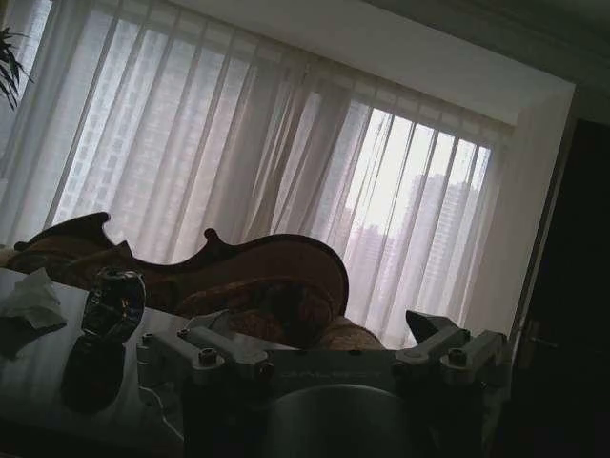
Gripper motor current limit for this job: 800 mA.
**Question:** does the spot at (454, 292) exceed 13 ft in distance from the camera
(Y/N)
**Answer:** N

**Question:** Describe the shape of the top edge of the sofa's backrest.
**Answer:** The top edge is curved and wavy, with scrolled peaks.

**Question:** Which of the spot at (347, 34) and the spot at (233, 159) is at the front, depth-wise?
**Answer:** the spot at (347, 34)

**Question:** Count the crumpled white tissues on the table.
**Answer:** There is one crumpled white tissue on the table.

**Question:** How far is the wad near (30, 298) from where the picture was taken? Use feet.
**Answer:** 1.7 ft

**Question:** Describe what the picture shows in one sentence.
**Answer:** A tilted, dim view of a room shows a gripper in front of a glossy table holding a crumpled white tissue and a dark shiny object, with an ornate sofa and sheer-curtained windows behind.

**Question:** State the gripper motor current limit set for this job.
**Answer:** The gripper motor current limit is 800 mA.

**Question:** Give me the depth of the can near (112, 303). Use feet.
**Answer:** 1.6 ft

